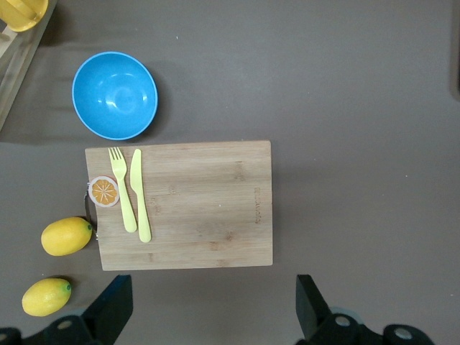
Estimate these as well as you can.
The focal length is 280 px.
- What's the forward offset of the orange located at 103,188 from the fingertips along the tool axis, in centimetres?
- about 33.6cm
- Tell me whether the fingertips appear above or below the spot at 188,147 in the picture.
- below
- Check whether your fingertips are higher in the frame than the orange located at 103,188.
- no
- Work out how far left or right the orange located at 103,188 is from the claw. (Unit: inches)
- left: 8.8in
